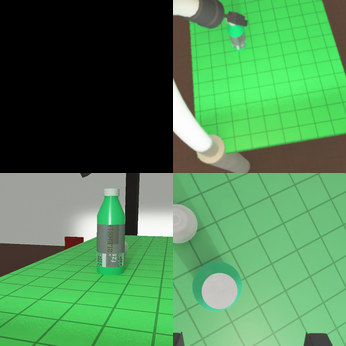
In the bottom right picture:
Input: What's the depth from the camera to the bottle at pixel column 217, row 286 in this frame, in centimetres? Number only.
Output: 16
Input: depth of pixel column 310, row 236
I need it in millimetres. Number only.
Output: 360
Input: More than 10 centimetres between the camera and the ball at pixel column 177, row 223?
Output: Yep
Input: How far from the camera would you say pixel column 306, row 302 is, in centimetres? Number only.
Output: 35
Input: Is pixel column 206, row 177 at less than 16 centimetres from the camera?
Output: Nope
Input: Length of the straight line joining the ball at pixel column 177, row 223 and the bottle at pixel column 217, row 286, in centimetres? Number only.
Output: 14
